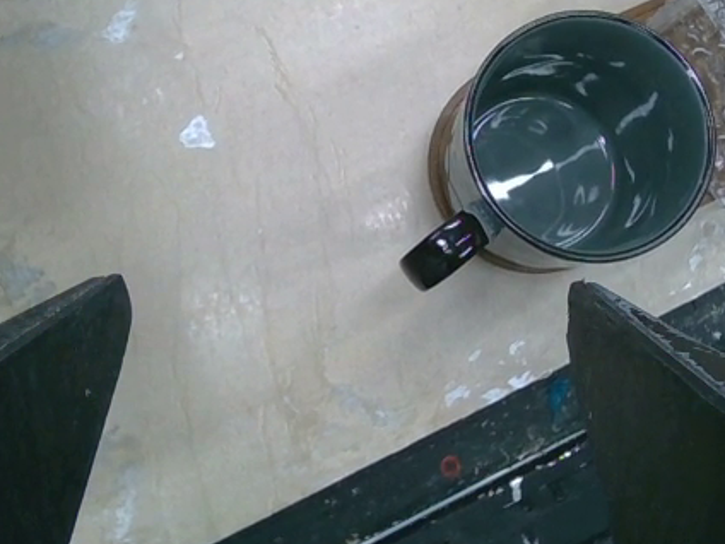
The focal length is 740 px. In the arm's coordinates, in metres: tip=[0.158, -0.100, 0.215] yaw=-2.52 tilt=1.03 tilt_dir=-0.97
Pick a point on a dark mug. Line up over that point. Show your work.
Dark mug: at (571, 153)
Where the gripper would land: (351, 305)
Error right in the picture ≈ 0.099 m
Error up in the picture ≈ 0.068 m
Picture right, in the arm's axes = (cos(yaw), sin(yaw)) = (cos(-2.52), sin(-2.52)) = (-0.813, -0.582)
Picture up, in the arm's axes = (-sin(yaw), cos(yaw)) = (0.582, -0.813)
Move = error right × picture right + error up × picture up = 0.099 × (-0.813, -0.582) + 0.068 × (0.582, -0.813) = (-0.041, -0.113) m
Goal = tip + move = (0.158, -0.100) + (-0.041, -0.113) = (0.117, -0.213) m
Length of the move = √((-0.041)² + (-0.113)²) = 0.120 m
Already lined up (within 0.02 m)? 0.120 ≥ 0.02, so no
